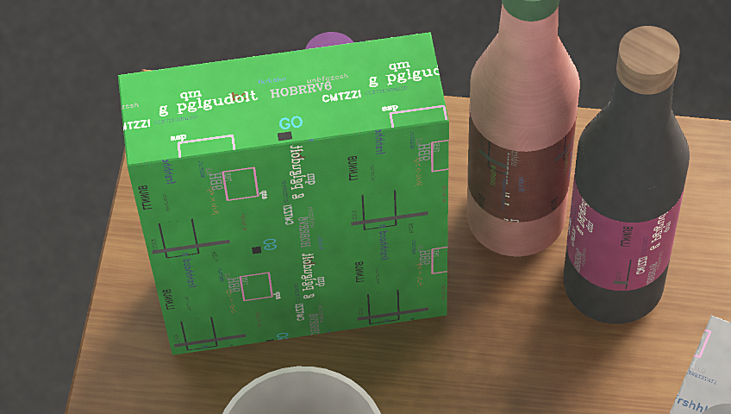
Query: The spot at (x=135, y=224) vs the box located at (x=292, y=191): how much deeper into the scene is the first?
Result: 18.0 cm
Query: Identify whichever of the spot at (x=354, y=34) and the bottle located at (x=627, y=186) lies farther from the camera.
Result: The spot at (x=354, y=34)
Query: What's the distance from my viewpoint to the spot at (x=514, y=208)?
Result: 115.7 cm
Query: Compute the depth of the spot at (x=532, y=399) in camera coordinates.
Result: 115.4 cm
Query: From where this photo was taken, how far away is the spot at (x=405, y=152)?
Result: 102.8 cm
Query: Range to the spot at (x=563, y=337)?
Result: 117.4 cm
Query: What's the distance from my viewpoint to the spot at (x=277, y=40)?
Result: 239.3 cm
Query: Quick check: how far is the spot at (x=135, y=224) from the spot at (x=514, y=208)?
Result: 23.5 cm
